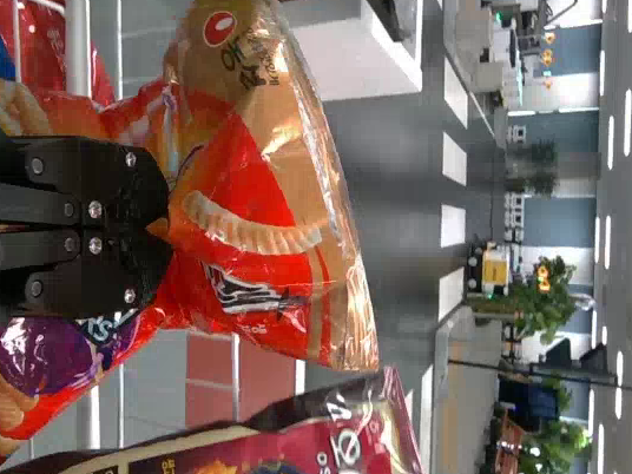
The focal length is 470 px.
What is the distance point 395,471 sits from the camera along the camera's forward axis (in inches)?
8.93

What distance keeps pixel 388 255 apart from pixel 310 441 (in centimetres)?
352.0

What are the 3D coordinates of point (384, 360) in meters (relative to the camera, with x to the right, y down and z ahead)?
(0.560, 1.001, 3.779)

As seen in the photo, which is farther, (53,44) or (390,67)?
(390,67)

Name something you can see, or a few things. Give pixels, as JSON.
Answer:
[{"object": "shiny bag", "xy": [263, 288]}]

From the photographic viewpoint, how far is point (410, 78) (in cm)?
198.4

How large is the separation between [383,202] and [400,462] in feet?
11.004

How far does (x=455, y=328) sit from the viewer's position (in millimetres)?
5205

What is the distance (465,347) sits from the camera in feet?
17.845

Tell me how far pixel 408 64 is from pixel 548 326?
16.094ft

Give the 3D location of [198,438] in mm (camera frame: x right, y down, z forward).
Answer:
(-51, 88, 206)

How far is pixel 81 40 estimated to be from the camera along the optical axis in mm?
257

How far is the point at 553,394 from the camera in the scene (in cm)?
630.8

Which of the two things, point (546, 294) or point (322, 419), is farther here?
point (546, 294)

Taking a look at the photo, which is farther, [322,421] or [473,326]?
[473,326]

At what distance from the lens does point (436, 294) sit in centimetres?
494.7

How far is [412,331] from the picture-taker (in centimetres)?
432.8

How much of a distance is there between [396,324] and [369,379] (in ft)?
12.653
